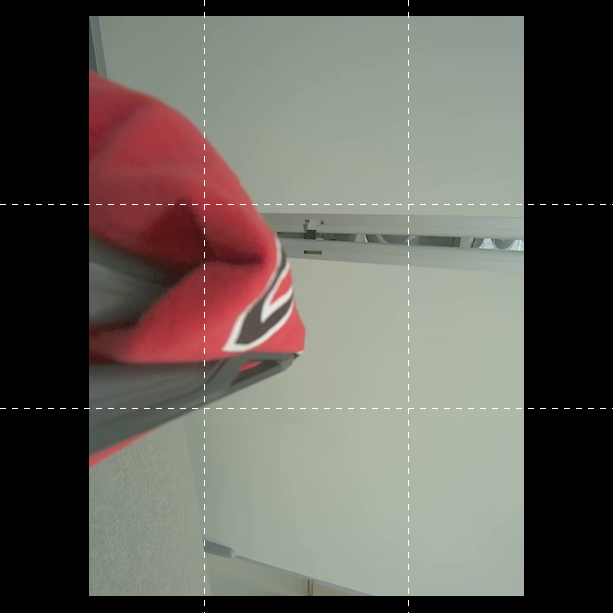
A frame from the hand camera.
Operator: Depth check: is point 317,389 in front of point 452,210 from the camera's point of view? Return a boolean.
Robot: False
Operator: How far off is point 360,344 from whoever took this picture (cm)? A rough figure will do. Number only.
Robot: 66
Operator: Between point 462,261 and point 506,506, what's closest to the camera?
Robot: point 462,261
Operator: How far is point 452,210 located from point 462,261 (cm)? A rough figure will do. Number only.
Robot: 8
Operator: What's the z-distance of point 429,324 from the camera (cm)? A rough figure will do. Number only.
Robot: 61
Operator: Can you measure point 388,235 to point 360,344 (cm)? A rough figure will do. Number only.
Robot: 21
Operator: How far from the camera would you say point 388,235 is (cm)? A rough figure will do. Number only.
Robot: 60
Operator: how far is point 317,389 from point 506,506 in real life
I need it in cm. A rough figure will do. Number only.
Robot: 45
